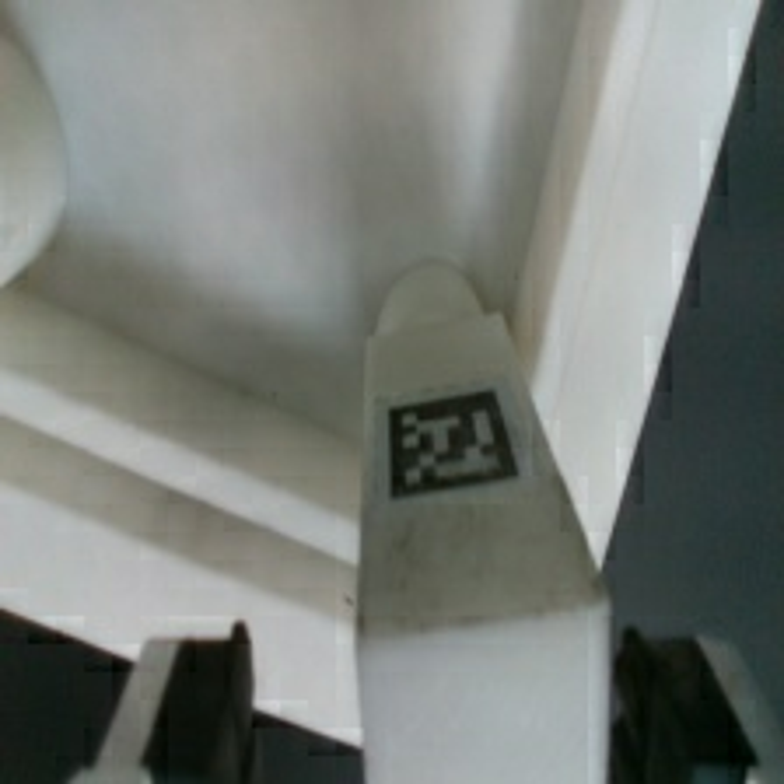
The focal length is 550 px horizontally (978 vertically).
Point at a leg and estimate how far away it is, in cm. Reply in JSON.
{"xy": [467, 526], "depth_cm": 7.4}
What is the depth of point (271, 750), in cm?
18.0
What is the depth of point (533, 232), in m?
0.143
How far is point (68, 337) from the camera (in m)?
0.139
